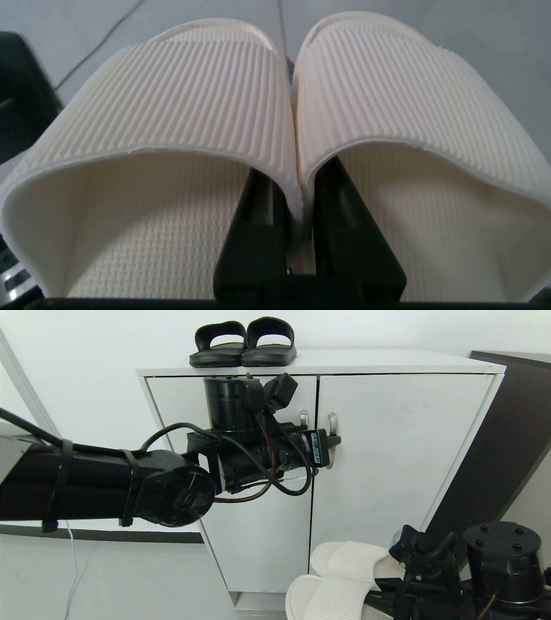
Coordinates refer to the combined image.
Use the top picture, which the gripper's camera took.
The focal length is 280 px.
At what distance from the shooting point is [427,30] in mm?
308
